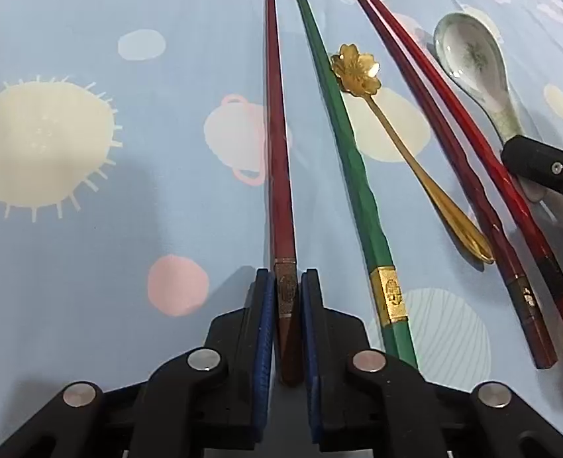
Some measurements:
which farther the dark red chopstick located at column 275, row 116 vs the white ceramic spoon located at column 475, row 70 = the white ceramic spoon
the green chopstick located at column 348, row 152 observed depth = 0.159 meters
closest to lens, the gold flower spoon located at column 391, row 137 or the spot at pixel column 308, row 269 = the spot at pixel column 308, row 269
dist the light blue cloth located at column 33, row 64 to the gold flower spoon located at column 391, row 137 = 0.169 meters
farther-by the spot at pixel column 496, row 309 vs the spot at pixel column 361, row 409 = 0.068 meters
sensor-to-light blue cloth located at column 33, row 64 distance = 0.152 meters
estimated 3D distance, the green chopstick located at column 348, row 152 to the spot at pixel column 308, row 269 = 0.054 meters
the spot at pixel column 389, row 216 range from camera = 0.151 meters
